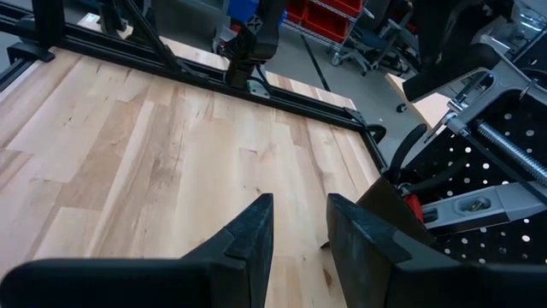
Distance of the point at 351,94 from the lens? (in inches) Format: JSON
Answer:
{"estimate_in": 118.6}
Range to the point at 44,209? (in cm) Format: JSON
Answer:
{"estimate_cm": 32.2}
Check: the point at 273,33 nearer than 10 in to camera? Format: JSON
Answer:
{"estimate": false}
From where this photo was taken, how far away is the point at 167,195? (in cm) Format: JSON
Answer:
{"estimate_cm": 39.9}
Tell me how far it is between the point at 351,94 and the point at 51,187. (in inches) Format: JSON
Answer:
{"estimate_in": 117.3}
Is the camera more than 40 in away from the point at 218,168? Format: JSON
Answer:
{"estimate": false}
